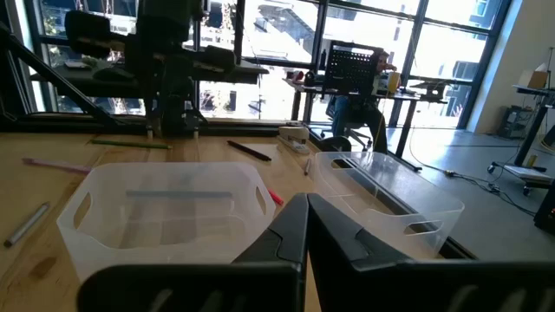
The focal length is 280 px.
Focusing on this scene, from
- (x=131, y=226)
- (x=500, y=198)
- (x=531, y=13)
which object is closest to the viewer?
(x=131, y=226)

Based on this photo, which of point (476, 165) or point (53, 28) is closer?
point (53, 28)

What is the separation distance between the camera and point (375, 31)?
4056 millimetres

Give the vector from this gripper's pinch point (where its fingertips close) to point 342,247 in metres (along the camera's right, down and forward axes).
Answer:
(0.003, 0.002, -0.044)

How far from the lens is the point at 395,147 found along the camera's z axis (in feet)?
11.783

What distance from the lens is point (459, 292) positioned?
3.6 cm

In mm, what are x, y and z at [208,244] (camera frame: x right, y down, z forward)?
(-90, 106, 341)

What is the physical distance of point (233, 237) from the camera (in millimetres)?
368

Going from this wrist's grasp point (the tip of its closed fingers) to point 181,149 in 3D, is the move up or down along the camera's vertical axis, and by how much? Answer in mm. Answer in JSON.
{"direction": "up", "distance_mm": 36}

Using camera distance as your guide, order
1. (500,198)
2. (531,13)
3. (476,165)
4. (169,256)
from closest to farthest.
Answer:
1. (169,256)
2. (500,198)
3. (476,165)
4. (531,13)

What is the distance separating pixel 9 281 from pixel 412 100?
319.5 cm

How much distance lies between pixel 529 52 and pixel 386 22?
2600 millimetres

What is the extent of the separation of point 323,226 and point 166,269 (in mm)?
50

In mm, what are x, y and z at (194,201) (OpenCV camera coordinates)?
(-137, 68, 434)

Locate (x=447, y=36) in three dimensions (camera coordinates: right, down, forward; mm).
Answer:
(2590, -1908, 4418)

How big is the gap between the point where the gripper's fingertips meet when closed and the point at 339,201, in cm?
29.8

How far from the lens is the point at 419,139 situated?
4.340 m

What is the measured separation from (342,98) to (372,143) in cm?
66.8

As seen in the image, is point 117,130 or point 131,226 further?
point 117,130

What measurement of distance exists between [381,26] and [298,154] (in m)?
4.103

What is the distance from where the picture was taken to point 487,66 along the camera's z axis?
15.583ft

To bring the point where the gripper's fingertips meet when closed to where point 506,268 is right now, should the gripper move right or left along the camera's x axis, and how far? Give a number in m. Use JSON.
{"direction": "right", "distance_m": 0.018}

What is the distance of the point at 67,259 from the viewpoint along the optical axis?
0.298 metres

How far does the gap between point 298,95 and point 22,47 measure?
2427 mm

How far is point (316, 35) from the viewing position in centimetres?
380.4

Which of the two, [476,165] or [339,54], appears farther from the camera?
[476,165]

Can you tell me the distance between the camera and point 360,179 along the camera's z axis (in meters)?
0.546
